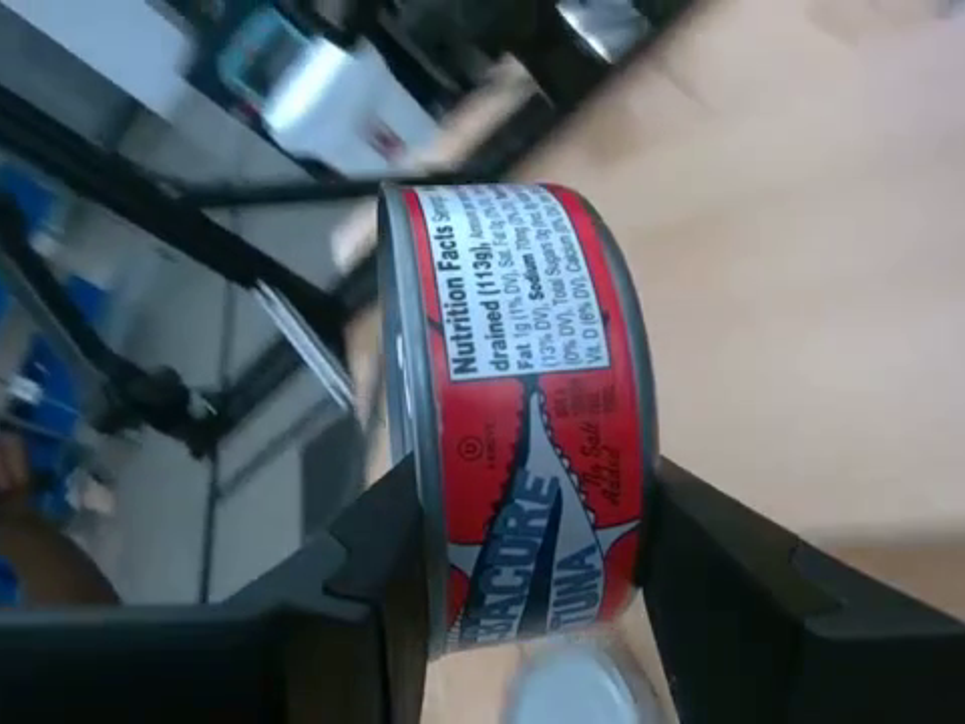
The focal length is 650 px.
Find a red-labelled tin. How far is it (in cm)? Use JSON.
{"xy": [523, 421], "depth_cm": 8.5}
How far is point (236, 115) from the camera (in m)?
2.476
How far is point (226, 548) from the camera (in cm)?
242.4
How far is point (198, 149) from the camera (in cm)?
434.6
